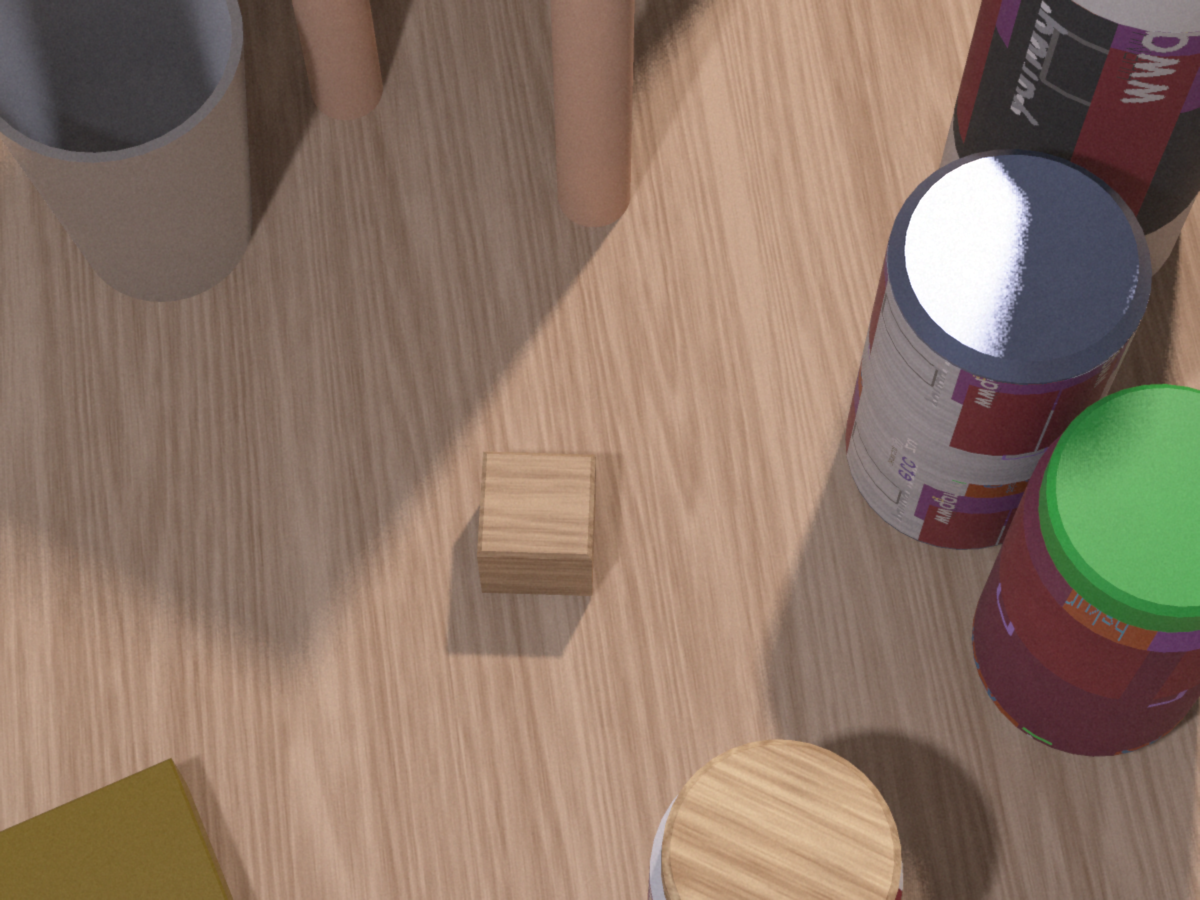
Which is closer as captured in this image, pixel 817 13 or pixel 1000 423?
pixel 1000 423

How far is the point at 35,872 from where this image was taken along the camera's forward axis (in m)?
0.630

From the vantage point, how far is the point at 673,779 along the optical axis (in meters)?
0.669

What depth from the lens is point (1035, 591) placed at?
59.7cm

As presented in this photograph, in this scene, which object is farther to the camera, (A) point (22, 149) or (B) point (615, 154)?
(B) point (615, 154)

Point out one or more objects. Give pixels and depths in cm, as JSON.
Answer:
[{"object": "can", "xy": [990, 338], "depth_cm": 58.7}]

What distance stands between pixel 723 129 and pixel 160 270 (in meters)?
0.181

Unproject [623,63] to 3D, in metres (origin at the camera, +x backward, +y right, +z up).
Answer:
(-0.660, 0.006, 0.106)

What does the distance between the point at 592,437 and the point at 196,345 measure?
123mm

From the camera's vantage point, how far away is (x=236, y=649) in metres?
0.684

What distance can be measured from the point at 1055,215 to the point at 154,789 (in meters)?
0.279

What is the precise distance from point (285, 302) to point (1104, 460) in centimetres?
26.7

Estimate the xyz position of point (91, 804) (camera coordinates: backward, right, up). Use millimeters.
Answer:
(-637, -135, -94)

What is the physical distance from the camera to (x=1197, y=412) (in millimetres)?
585

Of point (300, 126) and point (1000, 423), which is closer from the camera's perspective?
point (1000, 423)

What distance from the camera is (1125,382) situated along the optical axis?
71.7 cm

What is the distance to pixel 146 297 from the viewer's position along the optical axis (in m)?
0.725

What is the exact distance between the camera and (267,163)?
0.747 metres
